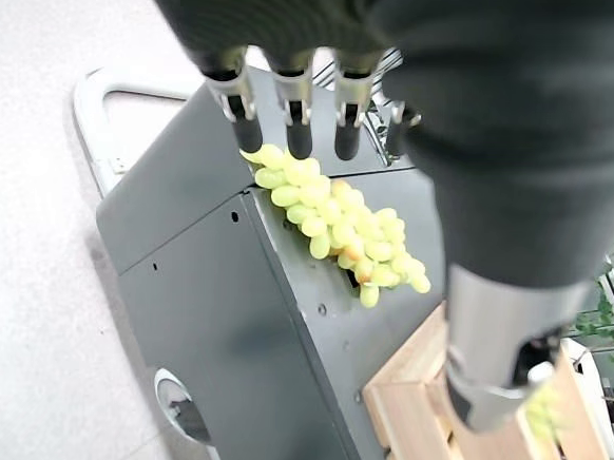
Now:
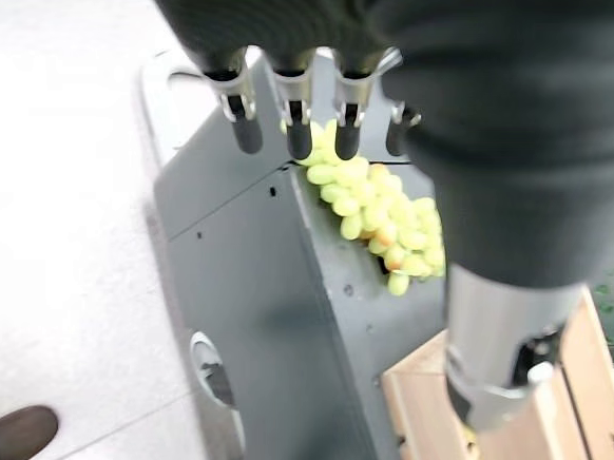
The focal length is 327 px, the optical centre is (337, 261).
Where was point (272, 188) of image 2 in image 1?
[234, 213]
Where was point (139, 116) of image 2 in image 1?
[73, 143]
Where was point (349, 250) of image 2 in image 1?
[319, 269]
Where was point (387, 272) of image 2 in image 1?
[358, 285]
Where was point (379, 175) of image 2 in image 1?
[341, 191]
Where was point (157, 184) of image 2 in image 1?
[101, 213]
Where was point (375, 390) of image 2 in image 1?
[357, 407]
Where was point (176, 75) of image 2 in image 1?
[113, 94]
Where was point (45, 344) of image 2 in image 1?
out of view
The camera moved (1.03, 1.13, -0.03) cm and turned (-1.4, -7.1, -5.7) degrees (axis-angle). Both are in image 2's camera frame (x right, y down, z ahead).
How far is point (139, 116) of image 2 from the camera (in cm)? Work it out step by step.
Match in image 1: (73, 143)
Lens distortion: small
Corrected for the turn = (73, 143) rotated by (1.4, 7.1, 5.7) degrees = (144, 122)
Disparity in y = 122 - 116 = 6 px, too small to triangulate
Estimated depth ≈ 65.7 cm
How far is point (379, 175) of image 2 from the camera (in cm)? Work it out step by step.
Match in image 1: (341, 191)
Lens distortion: small
Corrected for the turn = (341, 191) rotated by (1.4, 7.1, 5.7) degrees = (389, 185)
Disparity in x = 389 - 379 = 10 px
Pixels from centre = 389 - 337 = 52 px
Depth = (focal length · move right - pixels from centre · move ahead) / disparity = (327 · 1.03 - 52 · (-0.03)) / 10 = (336.81 - (-1.56)) / 10 = 338.37 / 10 = 33.8 cm
